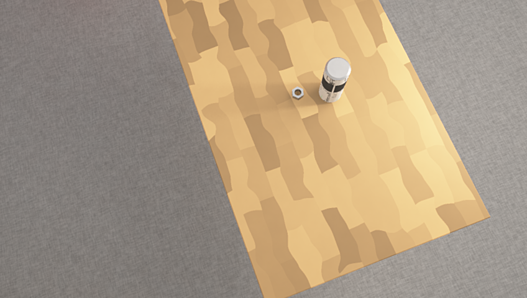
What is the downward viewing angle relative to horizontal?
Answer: 75°.
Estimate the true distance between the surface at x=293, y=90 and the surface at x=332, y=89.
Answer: 11 cm.
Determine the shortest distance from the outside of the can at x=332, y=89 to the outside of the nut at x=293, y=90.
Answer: 4 cm.
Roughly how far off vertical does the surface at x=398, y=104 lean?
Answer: 90°.
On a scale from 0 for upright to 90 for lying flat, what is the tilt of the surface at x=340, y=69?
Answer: 90°.
